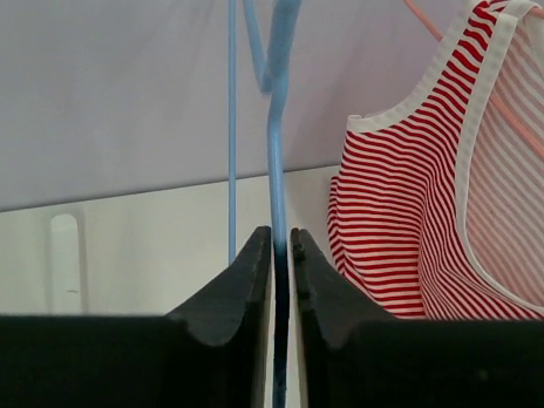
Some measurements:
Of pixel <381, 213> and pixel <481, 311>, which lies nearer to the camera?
pixel <481, 311>

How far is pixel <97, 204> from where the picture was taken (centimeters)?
58.1 centimeters

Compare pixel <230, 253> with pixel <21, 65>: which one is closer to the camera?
pixel <21, 65>

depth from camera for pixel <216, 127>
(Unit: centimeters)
50.2 centimeters

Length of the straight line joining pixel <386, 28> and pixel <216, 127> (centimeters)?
20.5 centimeters

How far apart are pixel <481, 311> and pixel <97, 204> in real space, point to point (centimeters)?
45.1 centimeters

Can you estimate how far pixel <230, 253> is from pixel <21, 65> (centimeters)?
30.5 centimeters

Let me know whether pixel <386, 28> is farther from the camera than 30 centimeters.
yes

